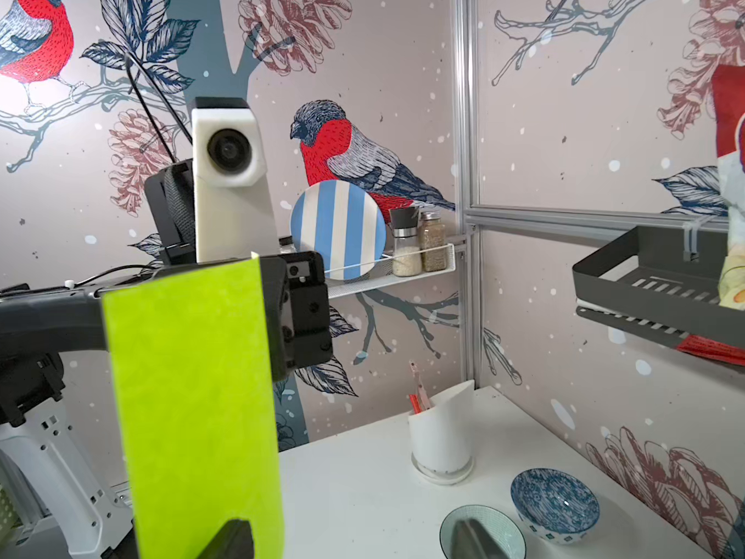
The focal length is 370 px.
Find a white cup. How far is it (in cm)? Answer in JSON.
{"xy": [441, 440], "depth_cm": 64.7}
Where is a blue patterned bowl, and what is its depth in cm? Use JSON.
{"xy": [558, 506], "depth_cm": 59.3}
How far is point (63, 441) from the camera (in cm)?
43.8
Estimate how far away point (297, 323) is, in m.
0.238
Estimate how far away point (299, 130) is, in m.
0.728
